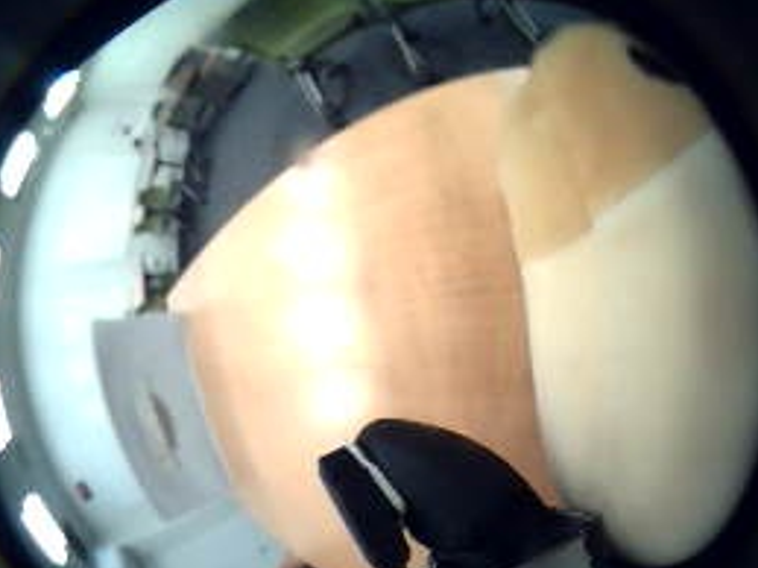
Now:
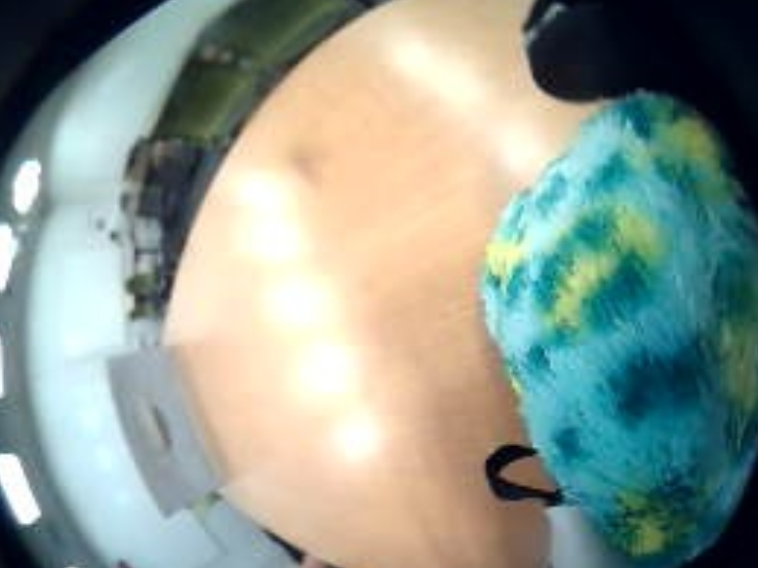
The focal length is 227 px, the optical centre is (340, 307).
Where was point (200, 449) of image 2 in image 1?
[210, 451]
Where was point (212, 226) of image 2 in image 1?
[362, 209]
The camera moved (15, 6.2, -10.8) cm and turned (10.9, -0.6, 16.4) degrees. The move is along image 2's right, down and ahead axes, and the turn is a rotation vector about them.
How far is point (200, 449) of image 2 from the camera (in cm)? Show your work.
Match in image 1: (210, 451)
Lens distortion: too large to triangulate
Depth ≈ 35.9 cm
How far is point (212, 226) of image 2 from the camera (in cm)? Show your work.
Match in image 1: (362, 209)
Lens distortion: too large to triangulate
Depth ≈ 23.4 cm
